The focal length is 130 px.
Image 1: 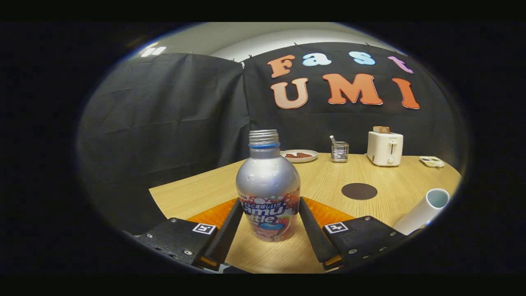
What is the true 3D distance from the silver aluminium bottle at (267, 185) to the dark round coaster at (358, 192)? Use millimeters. approx. 310 millimeters
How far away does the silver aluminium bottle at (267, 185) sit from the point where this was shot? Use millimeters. approx. 117 millimeters
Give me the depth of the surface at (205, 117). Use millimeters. approx. 969 millimeters
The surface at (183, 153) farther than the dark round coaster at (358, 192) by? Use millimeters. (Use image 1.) approx. 585 millimeters
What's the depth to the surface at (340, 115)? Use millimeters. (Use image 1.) approx. 796 millimeters
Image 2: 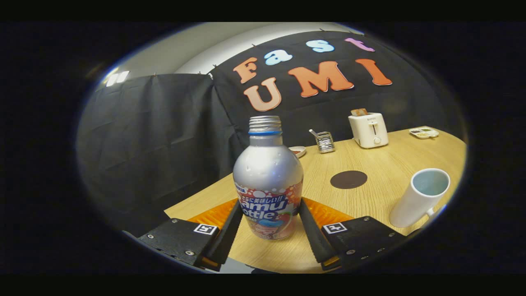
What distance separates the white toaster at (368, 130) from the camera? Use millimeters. approx. 421 millimeters
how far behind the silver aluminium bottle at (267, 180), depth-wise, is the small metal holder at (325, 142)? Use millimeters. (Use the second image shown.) approx. 511 millimeters
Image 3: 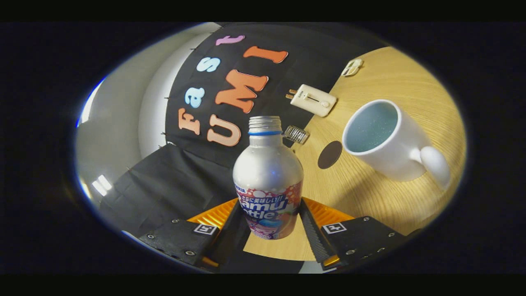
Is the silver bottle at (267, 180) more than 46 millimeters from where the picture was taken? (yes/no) yes
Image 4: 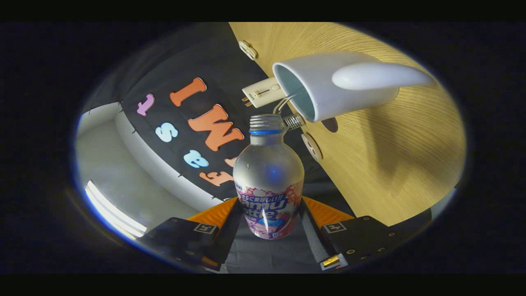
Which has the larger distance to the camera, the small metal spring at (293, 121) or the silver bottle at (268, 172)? the small metal spring
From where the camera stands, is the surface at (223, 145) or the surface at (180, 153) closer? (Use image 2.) the surface at (180, 153)
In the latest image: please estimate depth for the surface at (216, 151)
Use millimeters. approx. 1075 millimeters
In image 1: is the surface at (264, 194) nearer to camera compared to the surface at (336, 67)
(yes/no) yes
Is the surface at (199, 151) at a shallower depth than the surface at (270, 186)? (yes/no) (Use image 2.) no
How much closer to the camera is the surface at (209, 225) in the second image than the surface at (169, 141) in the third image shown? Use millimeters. 1247 millimeters
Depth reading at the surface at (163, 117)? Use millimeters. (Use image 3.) approx. 1240 millimeters
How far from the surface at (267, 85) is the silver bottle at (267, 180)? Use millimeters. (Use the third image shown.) approx. 875 millimeters
